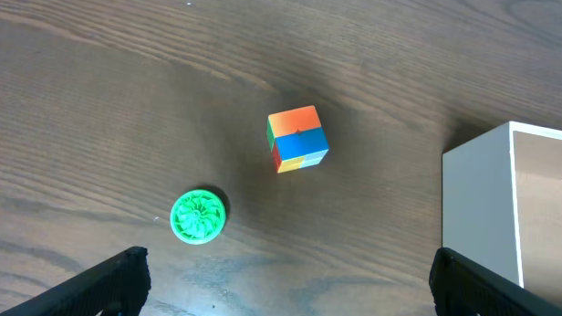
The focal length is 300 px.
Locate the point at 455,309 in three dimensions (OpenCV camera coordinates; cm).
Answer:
(4.9, 4.3, 8.2)

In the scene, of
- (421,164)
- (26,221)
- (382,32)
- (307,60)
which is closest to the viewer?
(26,221)

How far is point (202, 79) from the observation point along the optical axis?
0.35m

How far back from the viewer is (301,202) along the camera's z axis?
1.055ft

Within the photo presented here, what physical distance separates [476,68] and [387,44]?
12.9cm

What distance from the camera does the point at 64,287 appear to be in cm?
6.7

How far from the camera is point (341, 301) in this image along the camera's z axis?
11.66 inches

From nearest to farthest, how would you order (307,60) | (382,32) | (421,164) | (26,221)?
(26,221) < (421,164) < (307,60) < (382,32)

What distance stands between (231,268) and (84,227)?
0.15 m

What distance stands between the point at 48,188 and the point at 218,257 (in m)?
0.18

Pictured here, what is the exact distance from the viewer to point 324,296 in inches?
11.65

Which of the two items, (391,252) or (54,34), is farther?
(54,34)

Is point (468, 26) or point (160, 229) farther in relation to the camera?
point (468, 26)

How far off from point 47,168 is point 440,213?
1.398ft

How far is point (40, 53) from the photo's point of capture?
0.34 metres

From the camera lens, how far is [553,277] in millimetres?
321

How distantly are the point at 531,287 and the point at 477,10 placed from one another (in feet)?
1.24

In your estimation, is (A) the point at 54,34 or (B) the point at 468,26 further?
(B) the point at 468,26

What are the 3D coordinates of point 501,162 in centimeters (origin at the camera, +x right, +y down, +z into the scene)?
(19.5, 0.4, 25.6)

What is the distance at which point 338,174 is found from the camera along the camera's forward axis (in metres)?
0.34

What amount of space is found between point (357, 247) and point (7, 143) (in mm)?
381

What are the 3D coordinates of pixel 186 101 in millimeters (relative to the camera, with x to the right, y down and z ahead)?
(-109, -65, 343)

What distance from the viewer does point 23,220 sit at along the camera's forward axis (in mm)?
290
